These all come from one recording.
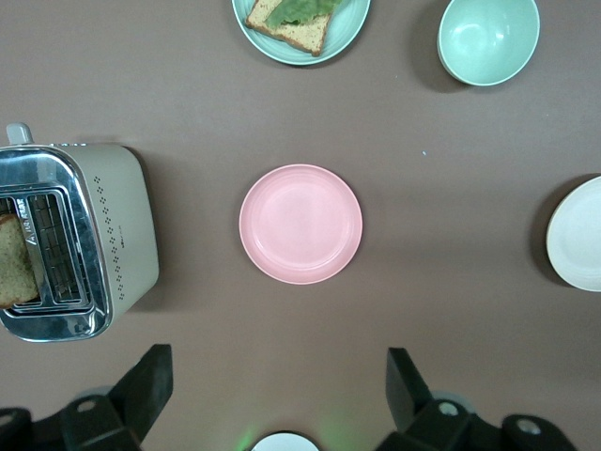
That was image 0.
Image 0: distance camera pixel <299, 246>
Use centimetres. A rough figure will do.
That's 62 cm.
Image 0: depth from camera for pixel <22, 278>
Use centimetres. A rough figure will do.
Looks like 44 cm.
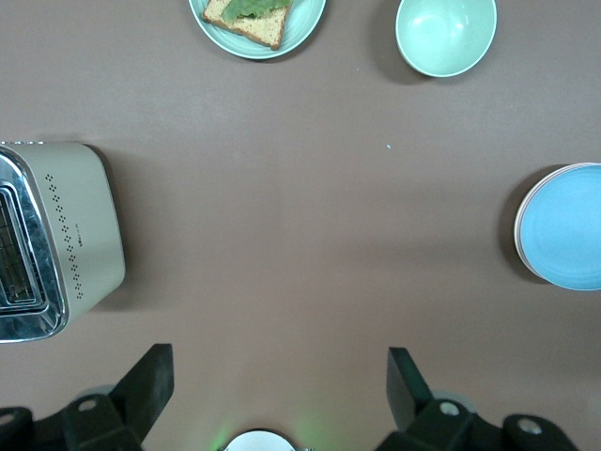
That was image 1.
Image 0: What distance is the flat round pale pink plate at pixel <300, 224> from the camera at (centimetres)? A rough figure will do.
About 61 cm.
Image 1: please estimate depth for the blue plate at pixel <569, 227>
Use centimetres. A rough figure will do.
The depth is 59 cm.
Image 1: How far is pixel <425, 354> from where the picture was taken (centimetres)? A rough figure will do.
The depth is 66 cm.
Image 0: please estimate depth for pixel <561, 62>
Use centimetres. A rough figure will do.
Maybe 55 cm.
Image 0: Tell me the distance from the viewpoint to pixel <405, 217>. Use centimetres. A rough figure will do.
The depth is 61 cm.
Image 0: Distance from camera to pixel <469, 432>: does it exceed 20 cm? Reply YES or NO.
NO
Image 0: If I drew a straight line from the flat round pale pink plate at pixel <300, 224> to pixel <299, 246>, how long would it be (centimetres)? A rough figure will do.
Roughly 4 cm.
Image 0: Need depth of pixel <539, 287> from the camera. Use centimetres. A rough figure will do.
It's 63 cm away.
